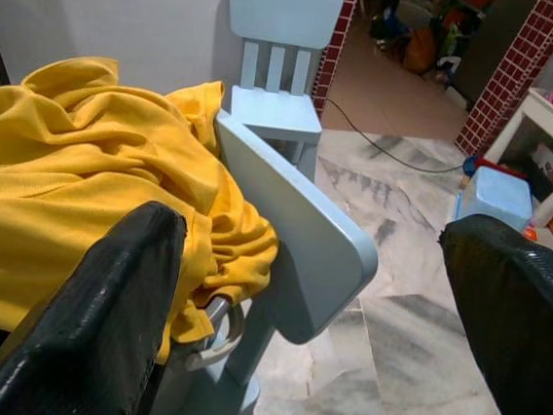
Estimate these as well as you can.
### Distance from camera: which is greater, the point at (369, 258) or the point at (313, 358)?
point at (313, 358)

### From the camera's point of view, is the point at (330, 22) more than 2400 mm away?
no

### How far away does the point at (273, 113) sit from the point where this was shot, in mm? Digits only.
1269

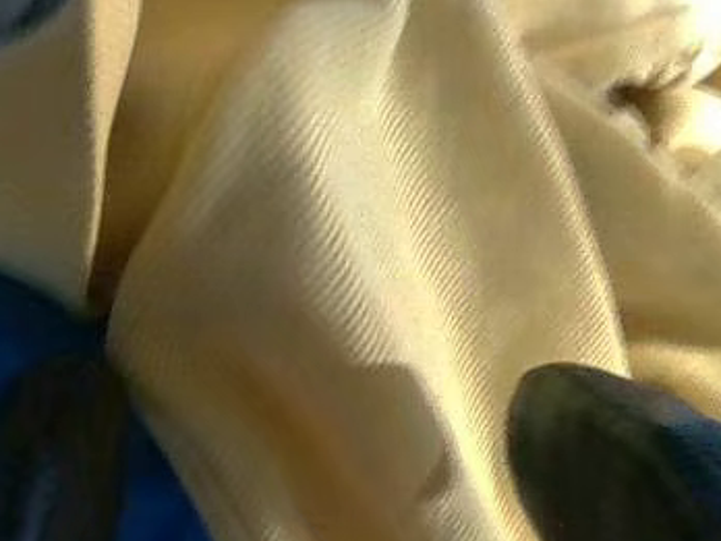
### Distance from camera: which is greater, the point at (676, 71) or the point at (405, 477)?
point at (676, 71)

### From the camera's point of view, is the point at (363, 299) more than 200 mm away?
no

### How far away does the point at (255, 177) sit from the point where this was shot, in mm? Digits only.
89

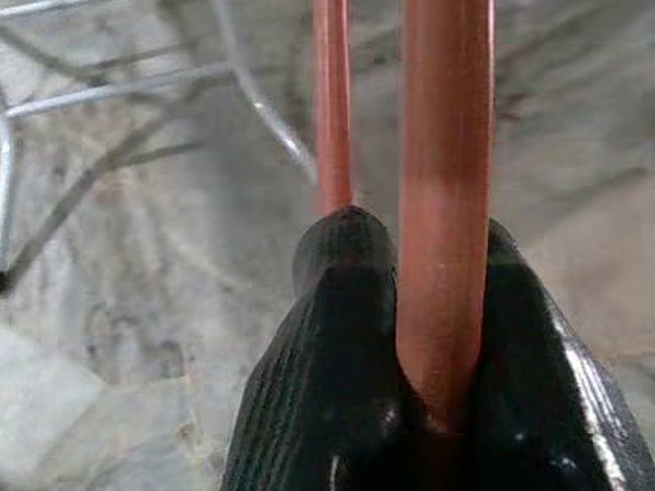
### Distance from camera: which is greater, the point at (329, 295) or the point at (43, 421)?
point at (43, 421)

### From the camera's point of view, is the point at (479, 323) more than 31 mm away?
yes

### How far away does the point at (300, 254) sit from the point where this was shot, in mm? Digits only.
92

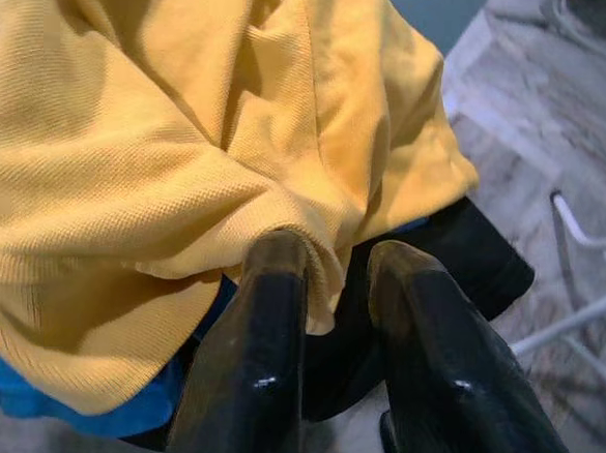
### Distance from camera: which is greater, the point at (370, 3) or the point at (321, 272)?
point at (370, 3)

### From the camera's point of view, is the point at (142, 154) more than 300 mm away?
no

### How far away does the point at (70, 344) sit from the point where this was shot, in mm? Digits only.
130

